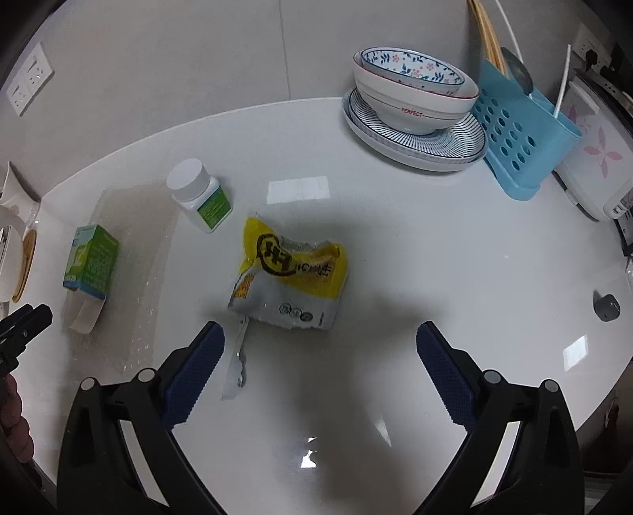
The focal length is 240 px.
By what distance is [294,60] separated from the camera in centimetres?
24.9

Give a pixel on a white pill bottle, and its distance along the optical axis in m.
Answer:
(200, 194), 0.185 m

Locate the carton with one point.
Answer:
(91, 262)

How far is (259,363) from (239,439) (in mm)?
71

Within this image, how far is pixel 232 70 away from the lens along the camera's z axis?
0.246 metres

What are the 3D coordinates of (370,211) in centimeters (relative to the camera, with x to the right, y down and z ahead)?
(4.6, -4.5, 23.1)

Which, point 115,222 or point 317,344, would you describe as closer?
point 317,344

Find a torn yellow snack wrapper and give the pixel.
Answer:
(291, 277)

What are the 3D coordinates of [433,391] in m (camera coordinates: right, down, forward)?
(0.091, 0.109, 0.164)

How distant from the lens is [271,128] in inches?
11.26

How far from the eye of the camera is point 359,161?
0.257 meters

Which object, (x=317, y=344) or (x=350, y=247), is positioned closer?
(x=317, y=344)

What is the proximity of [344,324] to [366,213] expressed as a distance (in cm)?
10.6

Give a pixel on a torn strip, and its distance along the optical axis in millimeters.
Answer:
[235, 365], 177 millimeters

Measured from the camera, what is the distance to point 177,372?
6.6 centimetres

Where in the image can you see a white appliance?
[597, 166]

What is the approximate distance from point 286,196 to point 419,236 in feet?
0.448

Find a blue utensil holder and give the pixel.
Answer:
[518,135]

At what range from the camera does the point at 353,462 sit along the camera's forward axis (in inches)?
5.62

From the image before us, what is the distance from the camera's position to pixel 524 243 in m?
0.215

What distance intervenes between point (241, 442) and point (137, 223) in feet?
0.861

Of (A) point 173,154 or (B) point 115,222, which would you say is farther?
(A) point 173,154

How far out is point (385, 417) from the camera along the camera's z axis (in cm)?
15.8
